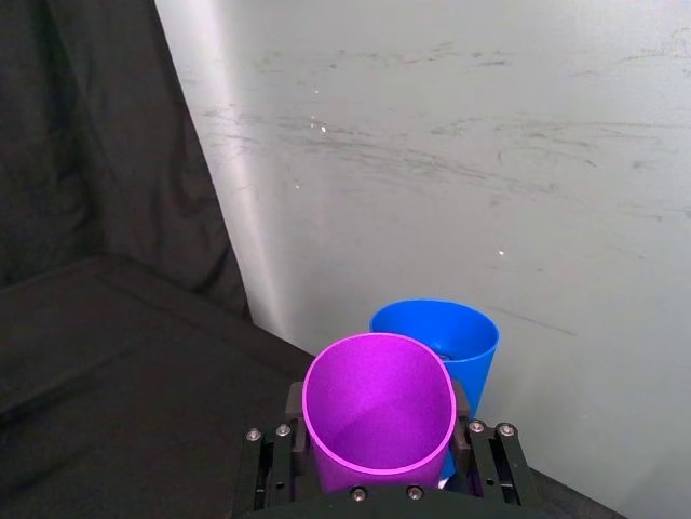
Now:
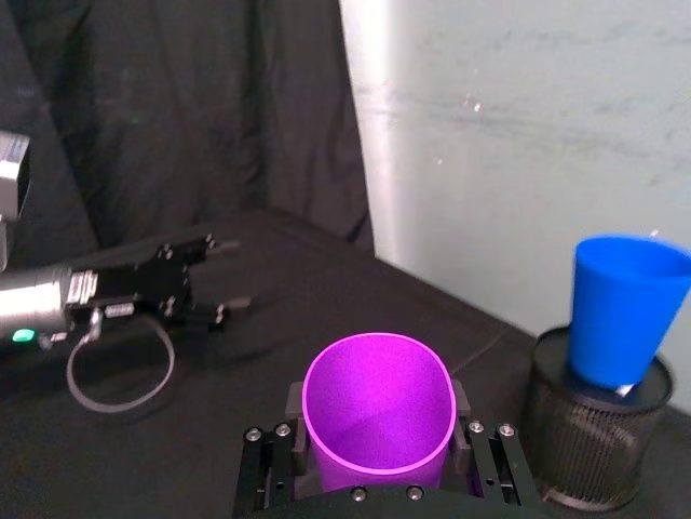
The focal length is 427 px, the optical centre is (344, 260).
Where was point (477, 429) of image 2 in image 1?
on the gripper
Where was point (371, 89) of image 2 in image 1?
[218, 111]
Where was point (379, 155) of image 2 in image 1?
[238, 181]
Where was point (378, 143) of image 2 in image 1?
[235, 169]
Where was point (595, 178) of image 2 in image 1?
[442, 201]
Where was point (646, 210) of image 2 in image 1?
[490, 231]
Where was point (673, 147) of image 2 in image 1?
[504, 169]
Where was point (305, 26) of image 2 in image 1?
[121, 45]
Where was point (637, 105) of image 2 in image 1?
[468, 127]
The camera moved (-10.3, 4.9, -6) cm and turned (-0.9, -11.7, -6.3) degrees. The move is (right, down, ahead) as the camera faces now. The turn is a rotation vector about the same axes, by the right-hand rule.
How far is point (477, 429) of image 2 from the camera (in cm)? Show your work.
Match in image 1: it moves with the camera, so can't triangulate
Depth ≈ 14.1 cm
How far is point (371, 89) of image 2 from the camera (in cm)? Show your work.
Match in image 1: (218, 111)
Lens distortion: small
With the camera's turn undone = (218, 111) rotated by (0.9, 11.7, 6.3) degrees = (325, 101)
Shift in x = 325 − 371 = -46 px
Pixels from centre = 325 − 344 = -19 px
Depth = (focal length × move right − pixels from centre × move ahead) ÷ shift = (427 × (-10.3) − (-19) × (-6)) ÷ (-46) = (-4398.1 − 114) ÷ (-46) = -4512.1 ÷ (-46) = 98.1 cm
